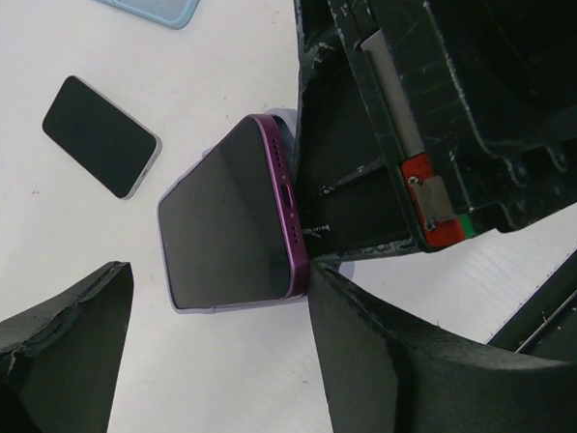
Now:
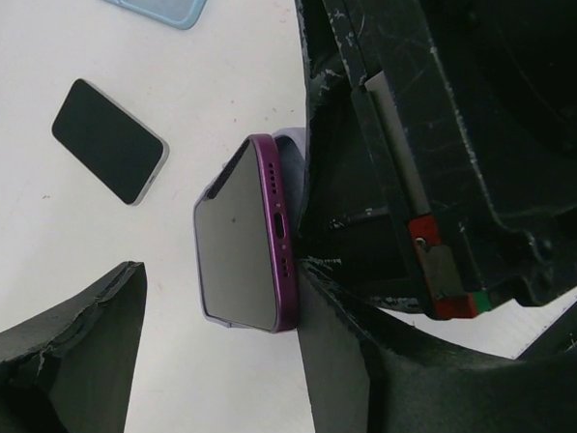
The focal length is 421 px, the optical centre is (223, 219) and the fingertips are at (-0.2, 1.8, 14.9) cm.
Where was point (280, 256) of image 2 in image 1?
[290, 224]
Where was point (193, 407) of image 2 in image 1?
[183, 396]
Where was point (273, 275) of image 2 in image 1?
[284, 243]
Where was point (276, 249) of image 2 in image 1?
[286, 218]
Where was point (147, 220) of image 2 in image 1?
[139, 213]
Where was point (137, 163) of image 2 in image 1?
[130, 158]
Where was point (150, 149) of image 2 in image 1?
[143, 144]
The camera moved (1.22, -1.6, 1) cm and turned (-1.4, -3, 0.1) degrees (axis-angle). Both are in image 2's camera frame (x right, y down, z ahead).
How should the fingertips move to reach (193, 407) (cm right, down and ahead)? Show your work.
Match in image 1: (183, 396)
Lens distortion: small
With the camera's turn undone = (183, 396) rotated by (1.4, 3, -0.1) degrees = (206, 383)
Disparity in y = 383 - 407 = -24 px
Pixels from centre = 383 - 219 = 164 px
Depth = (focal length × move down - pixels from centre × move ahead) / disparity = (421 × (-1.6) - 164 × 1) / (-24) = (-673.6 - 164) / (-24) = -837.6 / (-24) = 34.9 cm
Right of the camera = (x - centre x) × depth / focal length = (193 - 223) × 34.9 / 421 = -2.5 cm
Down from the camera = (y - centre y) × depth / focal length = (407 - 219) × 34.9 / 421 = 15.6 cm
Offset = (right, down, depth) - fingertips = (-2.5, 15.6, 34.9) - (-0.2, 1.8, 14.9) = (-2.3, 13.8, 20.0) cm
Between the fingers? no
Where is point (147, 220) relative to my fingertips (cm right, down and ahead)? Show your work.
Match in image 1: (139, 213)
Lens distortion: small
With the camera's turn undone = (139, 213) rotated by (1.4, 3, -0.1) degrees = (162, 203)
Disparity in y = 203 - 220 = -17 px
Pixels from centre = 203 - 219 = -16 px
Depth = (focal length × move down - pixels from centre × move ahead) / disparity = (421 × (-1.6) - (-16) × 1) / (-17) = (-673.6 - (-16)) / (-17) = -657.6 / (-17) = 38.7 cm
Right of the camera = (x - centre x) × depth / focal length = (147 - 223) × 38.7 / 421 = -7.0 cm
Down from the camera = (y - centre y) × depth / focal length = (220 - 219) × 38.7 / 421 = 0.1 cm
Offset = (right, down, depth) - fingertips = (-7.0, 0.1, 38.7) - (-0.2, 1.8, 14.9) = (-6.8, -1.7, 23.8) cm
Between the fingers? no
